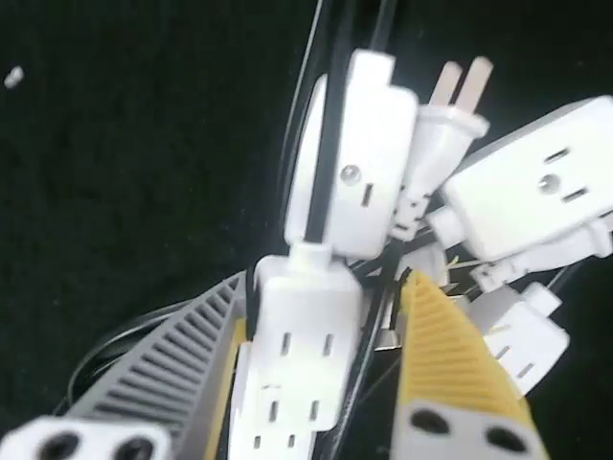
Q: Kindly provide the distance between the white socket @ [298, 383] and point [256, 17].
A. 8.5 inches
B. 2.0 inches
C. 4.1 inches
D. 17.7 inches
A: C. 4.1 inches
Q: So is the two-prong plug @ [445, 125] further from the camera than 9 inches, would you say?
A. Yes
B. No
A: B. No
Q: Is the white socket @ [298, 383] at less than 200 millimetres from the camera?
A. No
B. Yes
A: B. Yes
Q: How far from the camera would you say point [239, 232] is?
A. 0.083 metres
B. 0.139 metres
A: B. 0.139 metres
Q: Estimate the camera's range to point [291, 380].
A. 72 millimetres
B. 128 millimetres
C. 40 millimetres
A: B. 128 millimetres
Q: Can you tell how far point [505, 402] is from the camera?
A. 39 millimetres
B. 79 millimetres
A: B. 79 millimetres
